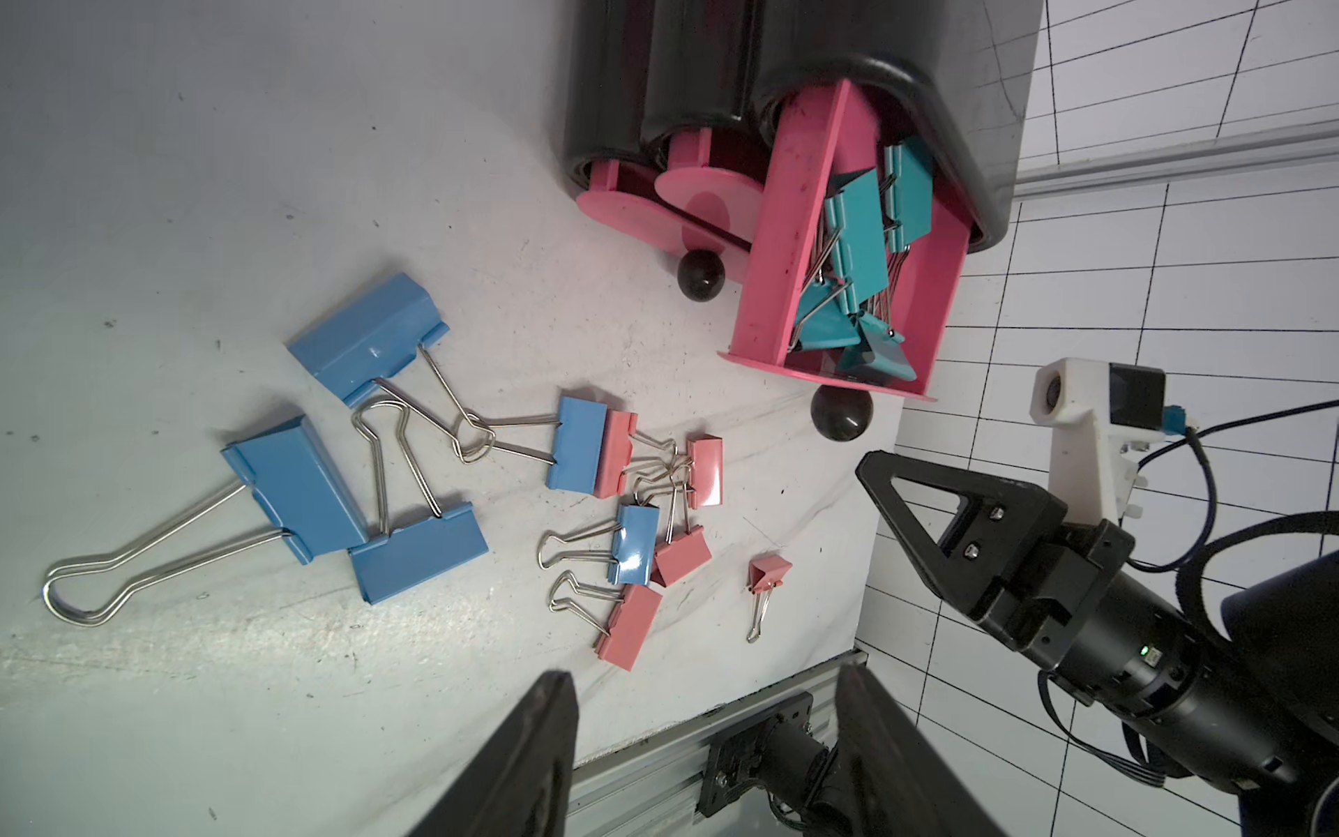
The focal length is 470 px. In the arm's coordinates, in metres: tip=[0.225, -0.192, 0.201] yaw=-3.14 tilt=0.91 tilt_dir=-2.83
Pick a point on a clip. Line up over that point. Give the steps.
Clip: pixel (406, 556)
Where the gripper would land: (375, 483)
Gap right in the picture ~ 0.005 m
Gap up in the picture ~ -0.033 m
Picture right, in the arm's axes = (cos(yaw), sin(yaw)) = (cos(-3.14), sin(-3.14)) = (-1.000, -0.002)
Picture up, in the arm's axes = (-sin(yaw), cos(yaw)) = (0.002, -1.000)
Move = gap right * picture right + gap up * picture up = 0.005 * (-1.000, -0.002) + (-0.033) * (0.002, -1.000) = (-0.005, 0.033) m
Target = tip + move = (0.225, -0.192) + (-0.005, 0.033) = (0.220, -0.159) m
Distance to move = sqrt((-0.005)**2 + 0.033**2) = 0.033 m
Lined up before the move (within 0.02 m)? 0.033 >= 0.02, so no
